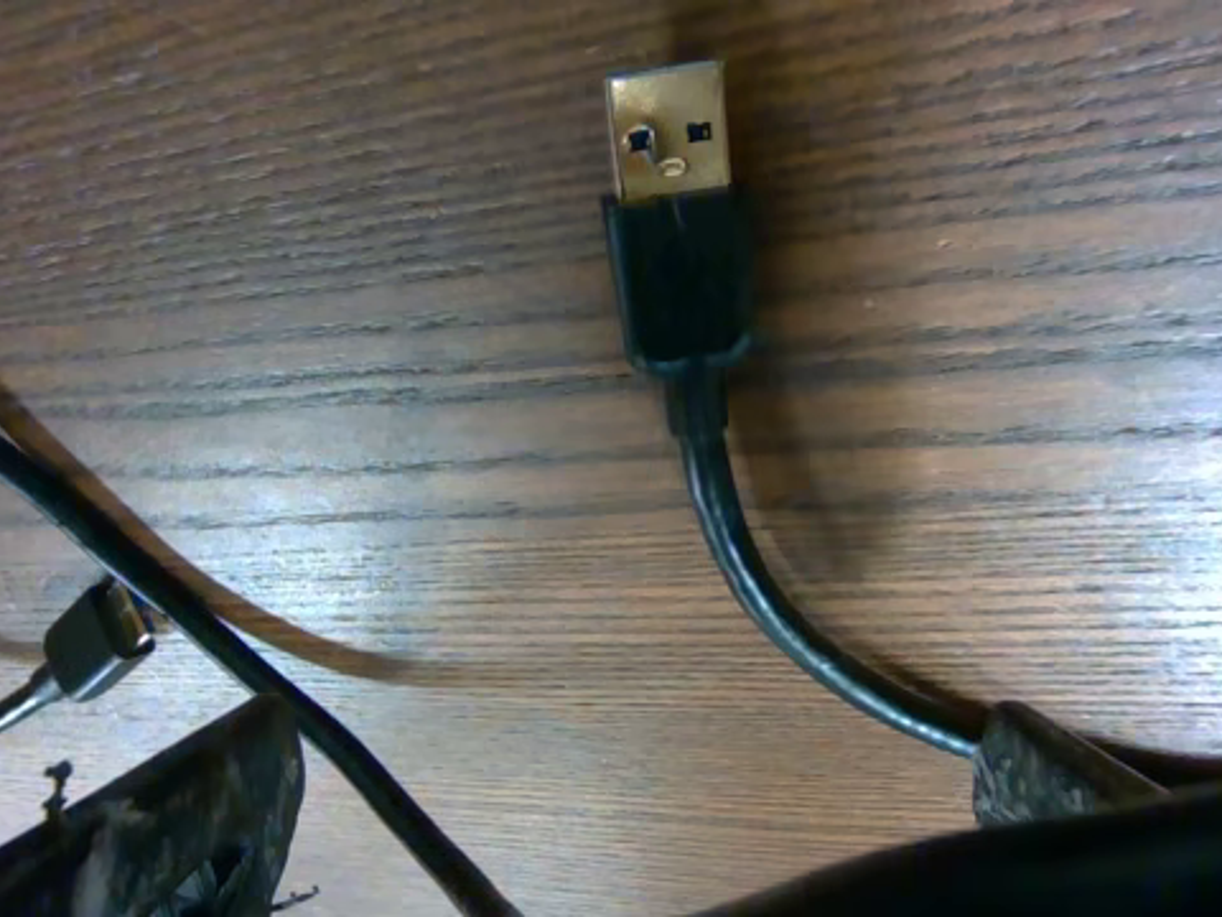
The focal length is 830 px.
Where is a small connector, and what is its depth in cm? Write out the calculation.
Position in the image: (673, 207)
Edges: (652, 69), (699, 366)
Apparent span = sqrt((699 - 652)**2 + (366 - 69)**2) = 301 px
Real span ~ 3.2 cm
Distance = focal length * real span / apparent span = 830 * 3.2 / 301 = 8.8 cm
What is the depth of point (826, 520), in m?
0.112
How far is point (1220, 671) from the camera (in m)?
0.110
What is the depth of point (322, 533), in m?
0.135
